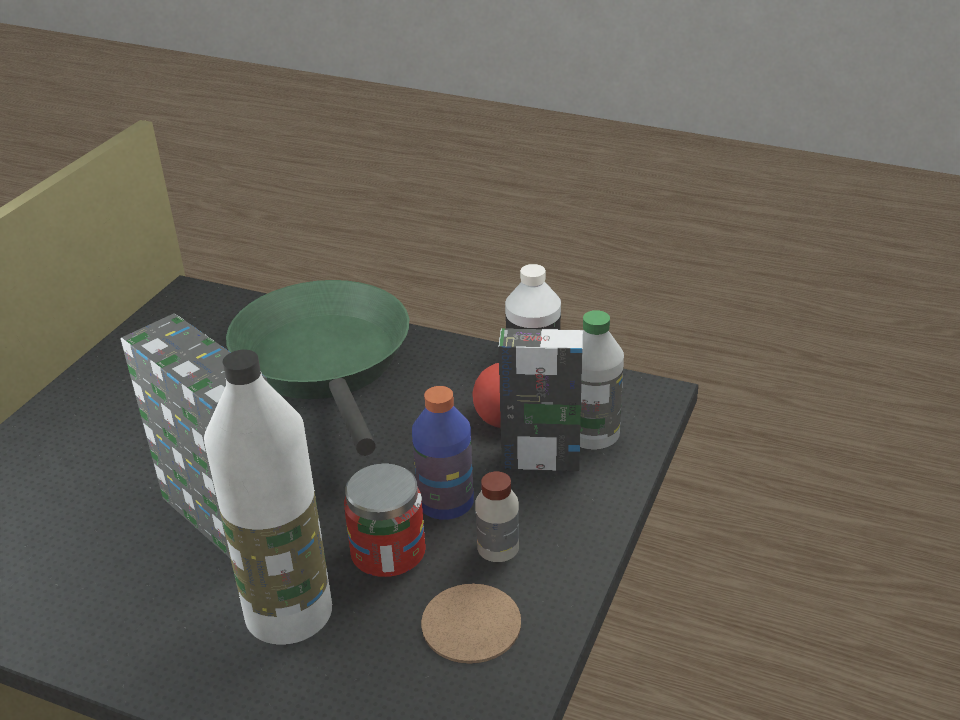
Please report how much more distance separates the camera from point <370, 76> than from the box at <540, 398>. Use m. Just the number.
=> 3.55
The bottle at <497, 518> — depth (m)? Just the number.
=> 1.13
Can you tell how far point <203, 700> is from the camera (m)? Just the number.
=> 1.04
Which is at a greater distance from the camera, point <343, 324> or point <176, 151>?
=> point <176, 151>
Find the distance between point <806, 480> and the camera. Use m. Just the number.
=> 2.64
